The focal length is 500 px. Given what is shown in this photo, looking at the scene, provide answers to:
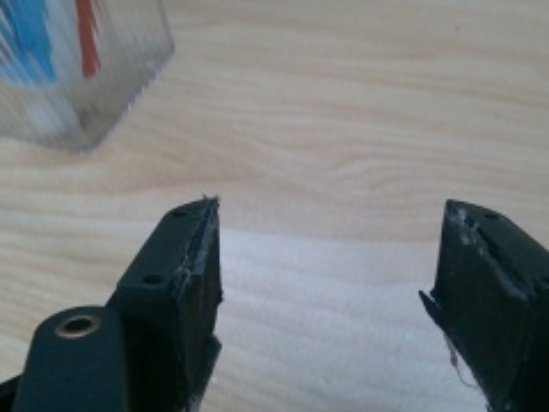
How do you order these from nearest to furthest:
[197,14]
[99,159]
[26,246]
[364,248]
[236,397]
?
[236,397] < [364,248] < [26,246] < [99,159] < [197,14]

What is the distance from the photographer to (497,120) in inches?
7.72

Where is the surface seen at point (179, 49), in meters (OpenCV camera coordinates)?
(-0.048, -0.079, 0.255)

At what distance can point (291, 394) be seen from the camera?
14.2 cm

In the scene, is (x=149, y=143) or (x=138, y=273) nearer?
(x=138, y=273)

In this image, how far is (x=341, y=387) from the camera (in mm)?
141

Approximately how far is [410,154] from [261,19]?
0.120m

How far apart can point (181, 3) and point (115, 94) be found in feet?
0.302

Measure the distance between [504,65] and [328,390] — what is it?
16.1 centimetres

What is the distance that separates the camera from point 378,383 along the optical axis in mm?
140

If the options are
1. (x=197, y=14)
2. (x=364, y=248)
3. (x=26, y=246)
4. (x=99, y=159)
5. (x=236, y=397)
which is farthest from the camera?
(x=197, y=14)

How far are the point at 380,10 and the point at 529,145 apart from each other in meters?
0.110

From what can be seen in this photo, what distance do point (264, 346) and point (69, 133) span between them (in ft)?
0.396

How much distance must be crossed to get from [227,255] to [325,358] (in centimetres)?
5.0

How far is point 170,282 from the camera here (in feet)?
0.242

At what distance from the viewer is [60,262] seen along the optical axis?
0.182 m

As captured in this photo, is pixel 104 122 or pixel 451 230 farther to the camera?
pixel 104 122

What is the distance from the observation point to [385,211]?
17.6 cm

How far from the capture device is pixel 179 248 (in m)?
0.085

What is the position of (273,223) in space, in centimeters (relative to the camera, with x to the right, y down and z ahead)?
(0.0, 0.6, 18.0)

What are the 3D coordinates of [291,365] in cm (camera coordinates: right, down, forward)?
(0.5, 4.8, 14.7)

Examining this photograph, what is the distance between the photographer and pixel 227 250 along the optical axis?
17.5 cm

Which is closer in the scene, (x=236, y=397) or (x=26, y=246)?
(x=236, y=397)
